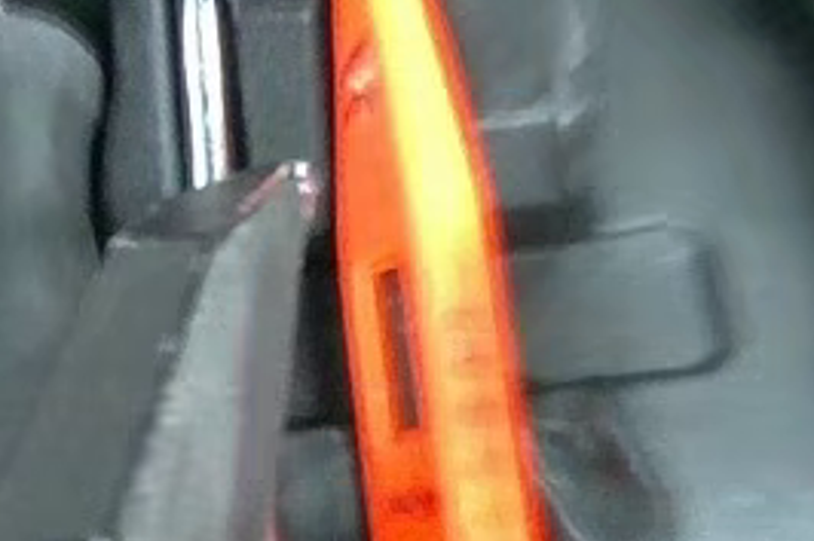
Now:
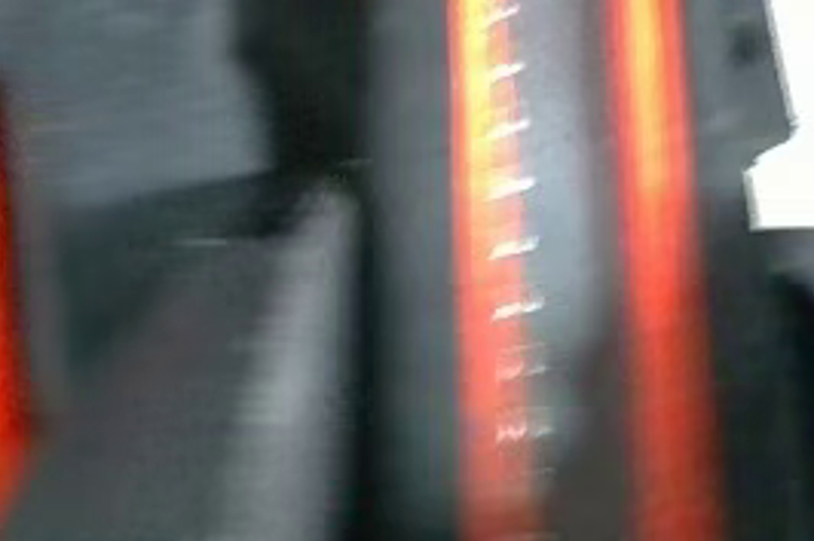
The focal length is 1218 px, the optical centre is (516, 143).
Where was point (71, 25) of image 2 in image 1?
out of view
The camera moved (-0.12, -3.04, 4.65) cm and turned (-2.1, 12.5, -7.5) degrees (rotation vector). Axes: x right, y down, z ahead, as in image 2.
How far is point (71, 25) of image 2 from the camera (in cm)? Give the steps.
Same point in image 1: out of view, so can't triangulate
Depth ≈ 9.7 cm
